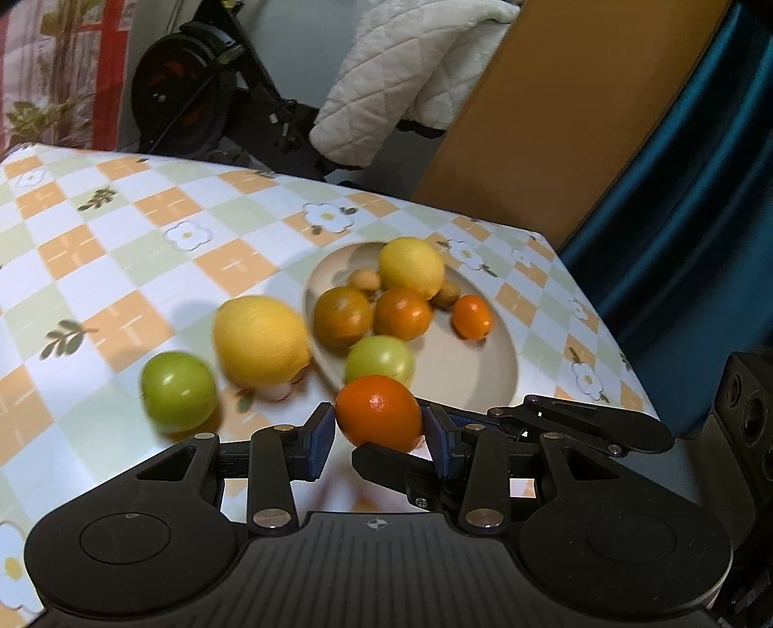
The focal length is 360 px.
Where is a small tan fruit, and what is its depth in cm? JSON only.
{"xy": [449, 293], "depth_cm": 33.1}
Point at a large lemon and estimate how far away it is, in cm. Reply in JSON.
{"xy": [259, 336], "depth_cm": 19.6}
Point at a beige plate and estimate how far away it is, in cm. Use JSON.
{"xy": [473, 376], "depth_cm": 30.7}
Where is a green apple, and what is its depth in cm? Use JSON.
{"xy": [178, 389], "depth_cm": 16.5}
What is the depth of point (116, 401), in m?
0.177
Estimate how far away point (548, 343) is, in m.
0.393
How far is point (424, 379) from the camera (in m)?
0.284
